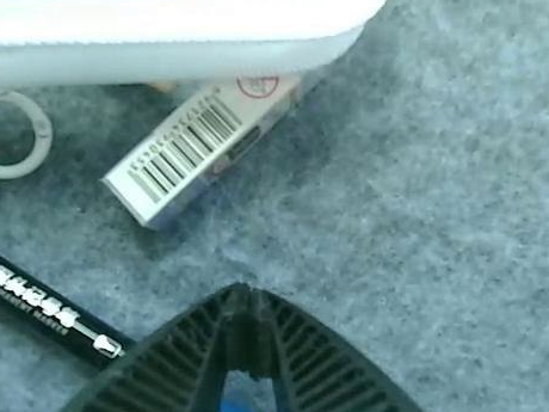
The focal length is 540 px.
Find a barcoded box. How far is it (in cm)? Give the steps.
Pixel: (203, 145)
Endpoints: (126, 207), (270, 76)
Apparent size = sqrt((270 - 126)^2 + (207 - 76)^2) = 195 px
Real size ≈ 4.5 cm
Distance = focal length * real size / apparent size = 540 * 4.5 / 195 = 12.5 cm
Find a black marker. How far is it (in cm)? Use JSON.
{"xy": [11, 288], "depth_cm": 12.7}
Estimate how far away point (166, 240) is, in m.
0.137
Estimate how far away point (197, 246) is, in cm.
13.6
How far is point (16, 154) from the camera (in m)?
0.142
